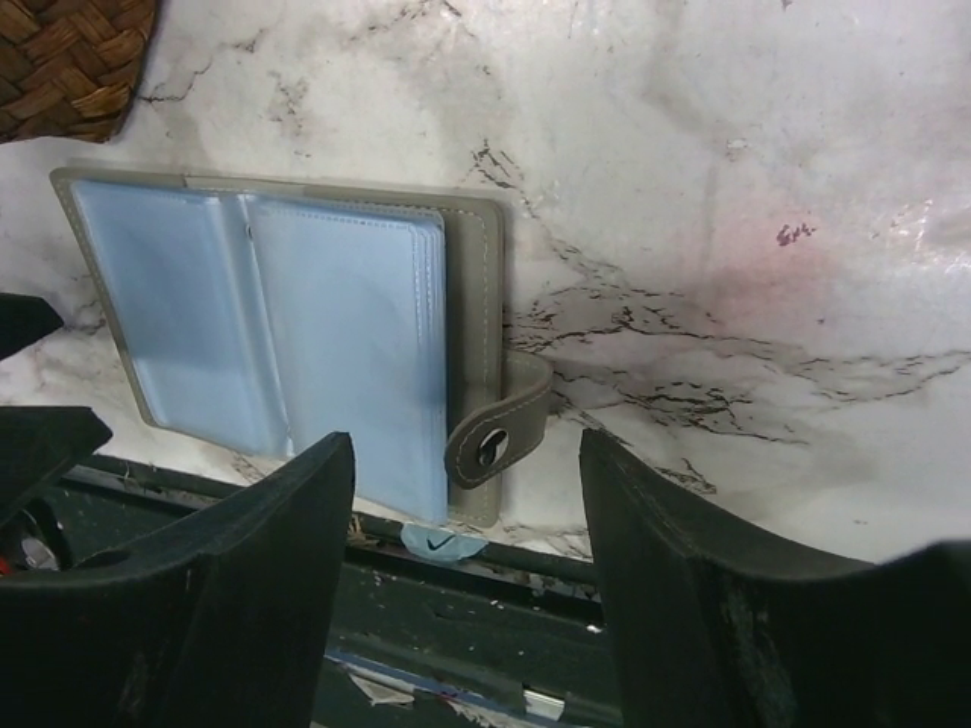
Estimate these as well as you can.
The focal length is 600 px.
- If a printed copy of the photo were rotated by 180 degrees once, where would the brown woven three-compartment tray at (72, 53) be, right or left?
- right
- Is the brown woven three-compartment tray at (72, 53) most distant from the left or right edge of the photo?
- right
